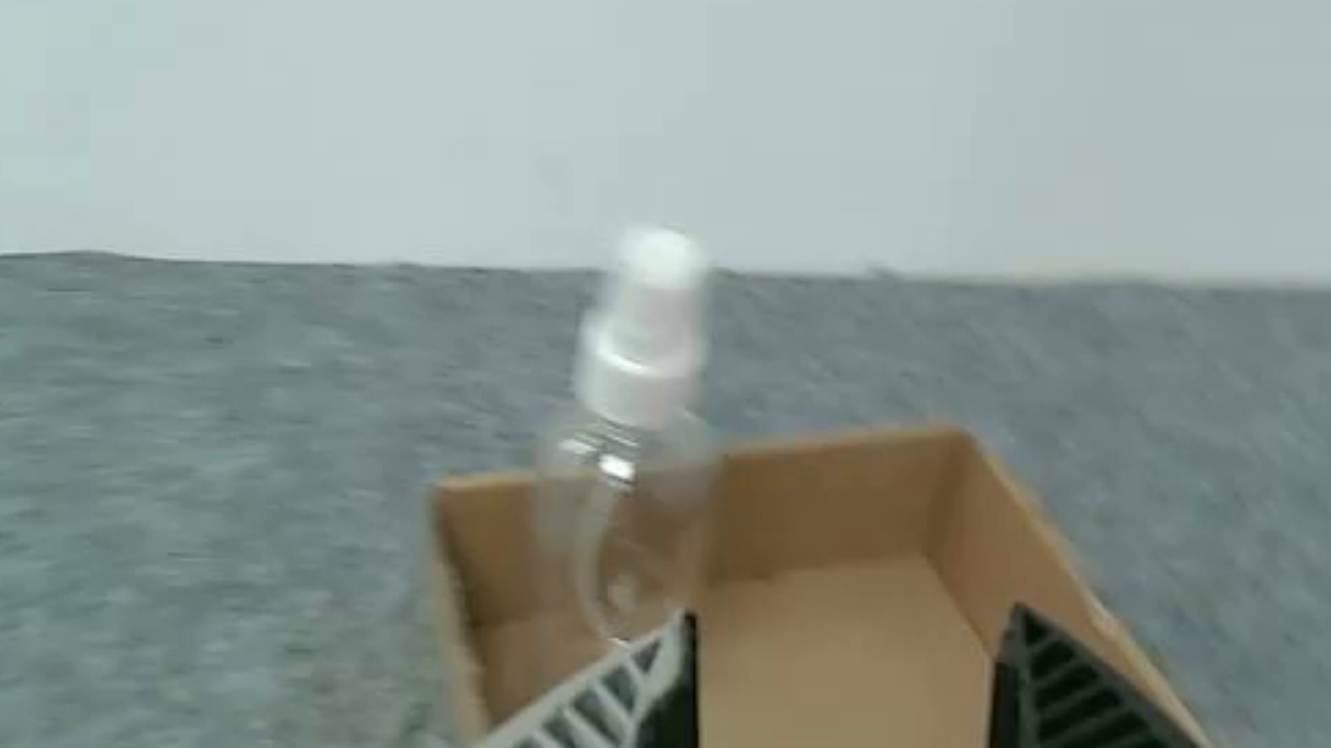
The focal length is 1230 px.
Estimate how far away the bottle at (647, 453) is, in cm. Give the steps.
Real size ≈ 4.3 cm
Opposite edges: (537, 453), (716, 453)
Size in pixels = 716 − 537 = 179 px
Depth = focal length × real size ÷ size in pixels = 1230 × 4.3 ÷ 179 = 29.5 cm
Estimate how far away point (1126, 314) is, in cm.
57.1
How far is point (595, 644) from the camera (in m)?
0.323
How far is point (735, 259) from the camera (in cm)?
53.0
